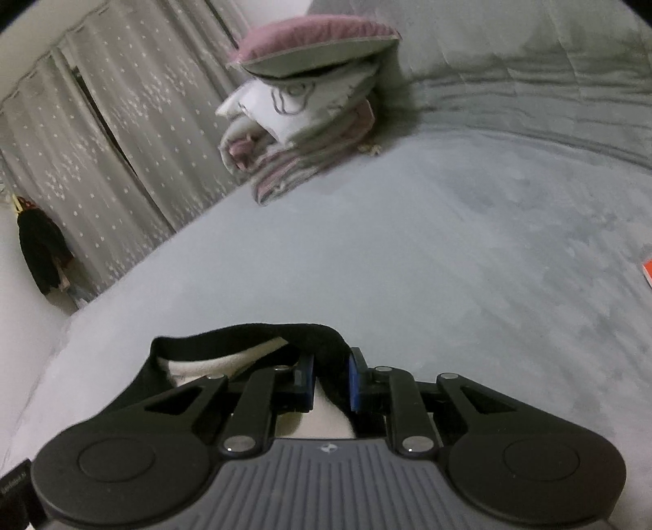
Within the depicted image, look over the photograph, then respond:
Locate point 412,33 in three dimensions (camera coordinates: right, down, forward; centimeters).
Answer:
(20.0, -58.8, 51.8)

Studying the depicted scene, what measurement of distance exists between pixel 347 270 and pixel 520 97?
43.5cm

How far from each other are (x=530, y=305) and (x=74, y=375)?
1094 millimetres

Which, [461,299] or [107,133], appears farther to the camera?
[107,133]

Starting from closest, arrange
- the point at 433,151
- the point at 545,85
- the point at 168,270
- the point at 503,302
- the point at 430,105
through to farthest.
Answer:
1. the point at 503,302
2. the point at 545,85
3. the point at 433,151
4. the point at 430,105
5. the point at 168,270

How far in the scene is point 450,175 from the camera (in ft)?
1.477

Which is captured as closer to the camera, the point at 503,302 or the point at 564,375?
the point at 564,375

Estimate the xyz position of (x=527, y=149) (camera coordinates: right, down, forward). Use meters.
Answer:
(0.320, -0.213, 0.375)

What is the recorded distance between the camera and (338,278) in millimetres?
397

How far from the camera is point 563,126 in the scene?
31.7cm

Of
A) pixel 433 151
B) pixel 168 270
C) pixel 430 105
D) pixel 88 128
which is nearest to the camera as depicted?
pixel 433 151

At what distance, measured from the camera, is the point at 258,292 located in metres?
0.475

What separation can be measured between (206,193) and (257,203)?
5.296 ft

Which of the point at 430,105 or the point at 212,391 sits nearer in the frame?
the point at 212,391

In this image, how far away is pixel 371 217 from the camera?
47.9cm

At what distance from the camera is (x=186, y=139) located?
2036mm

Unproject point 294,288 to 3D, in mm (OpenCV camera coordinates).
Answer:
(-47, 9, 430)

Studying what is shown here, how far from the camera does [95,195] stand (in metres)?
1.915

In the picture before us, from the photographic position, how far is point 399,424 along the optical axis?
0.208 ft

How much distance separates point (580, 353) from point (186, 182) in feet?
8.393

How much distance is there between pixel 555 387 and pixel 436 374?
9.7 cm

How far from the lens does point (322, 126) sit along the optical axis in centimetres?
74.6

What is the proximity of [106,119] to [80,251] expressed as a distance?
116.8 centimetres
